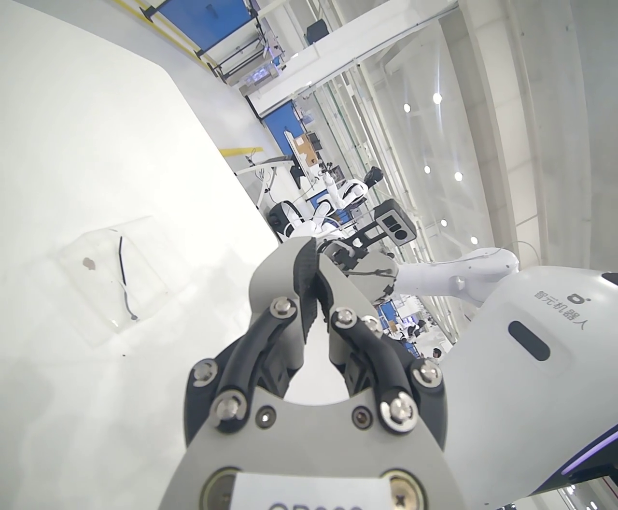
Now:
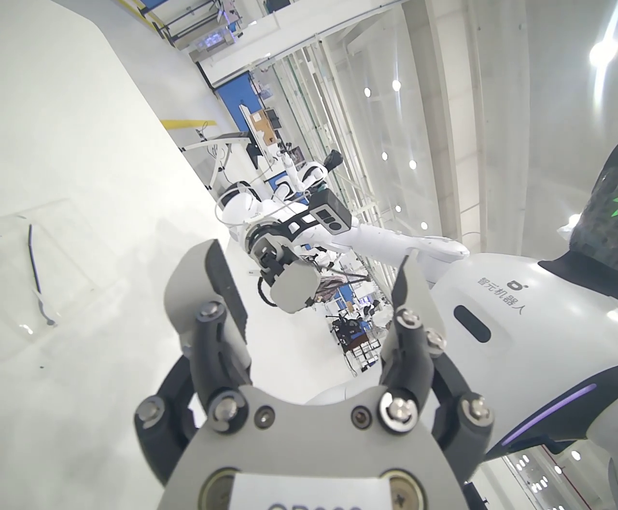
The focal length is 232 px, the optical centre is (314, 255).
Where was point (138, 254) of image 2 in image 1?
[201, 265]
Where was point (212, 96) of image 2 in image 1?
[259, 125]
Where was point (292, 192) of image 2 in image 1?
[333, 209]
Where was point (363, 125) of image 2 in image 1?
[404, 140]
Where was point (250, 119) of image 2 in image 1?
[294, 143]
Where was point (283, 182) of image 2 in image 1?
[324, 200]
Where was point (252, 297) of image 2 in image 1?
hidden
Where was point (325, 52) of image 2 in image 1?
[363, 75]
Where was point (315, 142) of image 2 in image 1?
[355, 160]
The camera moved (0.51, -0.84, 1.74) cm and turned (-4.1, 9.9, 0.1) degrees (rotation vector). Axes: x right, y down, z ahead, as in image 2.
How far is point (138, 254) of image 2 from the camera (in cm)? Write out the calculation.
In image 1: (201, 265)
Lens distortion: small
Corrected for the turn = (201, 265) rotated by (4.1, -9.9, -0.1) degrees = (146, 249)
Disparity in x = 146 - 138 = 8 px, too small to triangulate
Estimated depth: about 32.9 cm
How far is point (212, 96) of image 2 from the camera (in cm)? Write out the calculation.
In image 1: (259, 125)
Lens distortion: small
Corrected for the turn = (259, 125) rotated by (4.1, -9.9, -0.1) degrees = (210, 93)
Disparity in y = 93 - 96 = -3 px, too small to triangulate
Estimated depth: about 482.7 cm
